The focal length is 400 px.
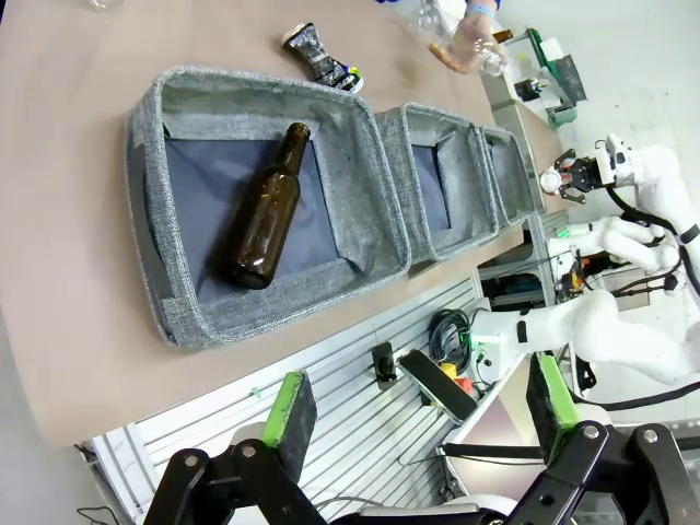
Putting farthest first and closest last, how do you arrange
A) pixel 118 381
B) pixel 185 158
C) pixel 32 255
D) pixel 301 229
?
pixel 301 229, pixel 185 158, pixel 118 381, pixel 32 255

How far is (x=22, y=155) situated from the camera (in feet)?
0.786

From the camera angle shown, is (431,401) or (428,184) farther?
(431,401)

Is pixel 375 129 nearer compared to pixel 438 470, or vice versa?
pixel 375 129

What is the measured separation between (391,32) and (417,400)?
790mm

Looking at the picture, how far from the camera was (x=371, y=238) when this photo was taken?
19.71 inches

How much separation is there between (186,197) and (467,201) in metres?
0.548

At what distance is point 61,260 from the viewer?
0.262 m

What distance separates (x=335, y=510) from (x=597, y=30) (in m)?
3.779

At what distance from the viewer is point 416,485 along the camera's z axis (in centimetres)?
77.4

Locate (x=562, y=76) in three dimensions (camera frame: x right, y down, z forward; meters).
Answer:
(1.264, -1.143, 1.928)

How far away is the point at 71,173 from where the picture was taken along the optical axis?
0.274 metres

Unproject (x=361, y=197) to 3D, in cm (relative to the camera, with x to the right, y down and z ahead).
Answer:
(1.5, -9.0, 49.7)

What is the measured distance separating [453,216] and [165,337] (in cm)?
58.0

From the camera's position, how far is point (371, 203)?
1.618 ft

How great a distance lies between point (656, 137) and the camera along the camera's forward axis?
96.06 inches

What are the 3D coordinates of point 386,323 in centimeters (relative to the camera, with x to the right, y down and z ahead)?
(7.4, 11.0, 79.0)

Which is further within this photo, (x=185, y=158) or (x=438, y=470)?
(x=438, y=470)

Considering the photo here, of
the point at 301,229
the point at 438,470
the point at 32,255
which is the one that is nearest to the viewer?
the point at 32,255

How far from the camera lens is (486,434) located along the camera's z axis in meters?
0.879

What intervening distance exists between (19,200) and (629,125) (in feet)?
12.020

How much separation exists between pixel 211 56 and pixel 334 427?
0.588 m

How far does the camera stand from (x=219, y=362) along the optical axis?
14.15 inches
